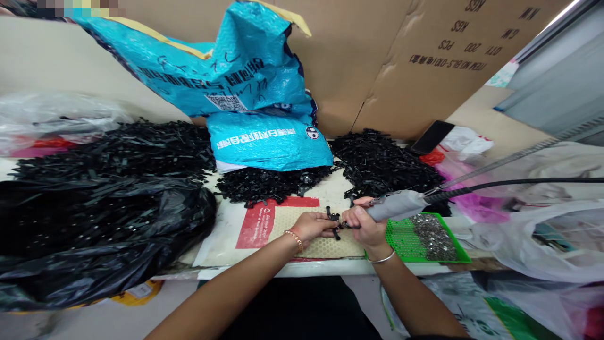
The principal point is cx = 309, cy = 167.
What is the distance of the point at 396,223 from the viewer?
42.3cm

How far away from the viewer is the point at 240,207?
42.1cm

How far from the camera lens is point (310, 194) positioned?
47.4cm

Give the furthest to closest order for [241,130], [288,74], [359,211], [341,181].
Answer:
[341,181] > [241,130] > [288,74] > [359,211]

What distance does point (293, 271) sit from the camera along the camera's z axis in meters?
0.318

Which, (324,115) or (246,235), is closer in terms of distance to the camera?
(246,235)

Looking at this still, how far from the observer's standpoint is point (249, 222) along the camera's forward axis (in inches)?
15.30

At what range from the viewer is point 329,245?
0.349 metres

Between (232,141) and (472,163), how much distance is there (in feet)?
2.531

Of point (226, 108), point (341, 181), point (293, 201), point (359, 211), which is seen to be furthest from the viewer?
point (341, 181)

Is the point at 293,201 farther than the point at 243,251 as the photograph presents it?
Yes

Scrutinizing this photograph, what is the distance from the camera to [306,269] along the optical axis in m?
0.324

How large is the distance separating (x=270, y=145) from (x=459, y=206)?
60.7cm

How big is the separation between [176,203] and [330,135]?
23.23 inches

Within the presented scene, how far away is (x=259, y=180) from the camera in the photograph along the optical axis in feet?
1.386

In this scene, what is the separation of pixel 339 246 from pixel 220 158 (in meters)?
0.437

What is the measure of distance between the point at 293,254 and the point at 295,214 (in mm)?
131

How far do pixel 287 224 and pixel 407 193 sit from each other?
0.296 m

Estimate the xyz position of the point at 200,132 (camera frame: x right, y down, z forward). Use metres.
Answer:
(-0.397, -0.170, 0.536)

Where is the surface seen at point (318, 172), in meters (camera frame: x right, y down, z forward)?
(0.029, 0.016, 0.468)

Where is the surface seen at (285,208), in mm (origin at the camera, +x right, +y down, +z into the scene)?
(-68, 151, 412)

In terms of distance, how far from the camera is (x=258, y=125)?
1.324ft

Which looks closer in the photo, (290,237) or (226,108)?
(290,237)
